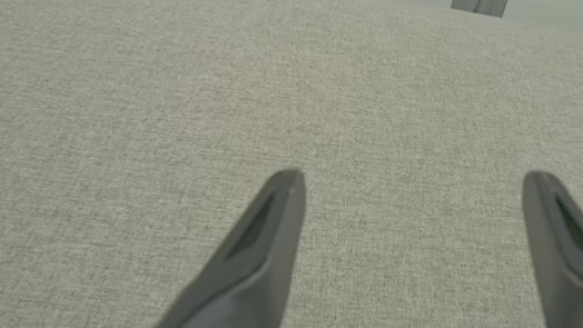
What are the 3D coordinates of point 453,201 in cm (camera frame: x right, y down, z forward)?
(7.3, 1.7, 23.2)

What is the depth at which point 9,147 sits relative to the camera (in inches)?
9.66

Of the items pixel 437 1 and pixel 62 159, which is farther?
pixel 437 1

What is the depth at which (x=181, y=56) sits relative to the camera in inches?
12.13

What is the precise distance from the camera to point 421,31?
368 millimetres

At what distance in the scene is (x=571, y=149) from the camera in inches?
10.44

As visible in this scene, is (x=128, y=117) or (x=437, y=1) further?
(x=437, y=1)

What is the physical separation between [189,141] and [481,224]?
13.4 cm

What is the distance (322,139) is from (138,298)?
0.109m

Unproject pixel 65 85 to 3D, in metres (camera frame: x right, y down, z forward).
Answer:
(-0.105, -0.038, 0.280)

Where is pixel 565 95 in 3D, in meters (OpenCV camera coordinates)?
(0.170, -0.043, 0.308)

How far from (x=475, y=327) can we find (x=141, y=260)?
122mm

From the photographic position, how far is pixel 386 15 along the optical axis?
38.8 cm

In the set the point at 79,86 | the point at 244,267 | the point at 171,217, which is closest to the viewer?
the point at 244,267

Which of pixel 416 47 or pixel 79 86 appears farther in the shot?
pixel 416 47

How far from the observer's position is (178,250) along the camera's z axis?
20.7cm

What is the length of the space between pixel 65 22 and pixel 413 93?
200 mm

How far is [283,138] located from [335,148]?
0.025m

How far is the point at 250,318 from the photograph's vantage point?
81 millimetres

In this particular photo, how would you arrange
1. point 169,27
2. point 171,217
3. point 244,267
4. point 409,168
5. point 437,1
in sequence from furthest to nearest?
point 437,1 → point 169,27 → point 409,168 → point 171,217 → point 244,267

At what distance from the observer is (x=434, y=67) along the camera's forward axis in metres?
0.324

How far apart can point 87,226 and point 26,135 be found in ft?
0.205

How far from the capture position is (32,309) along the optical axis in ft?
0.622
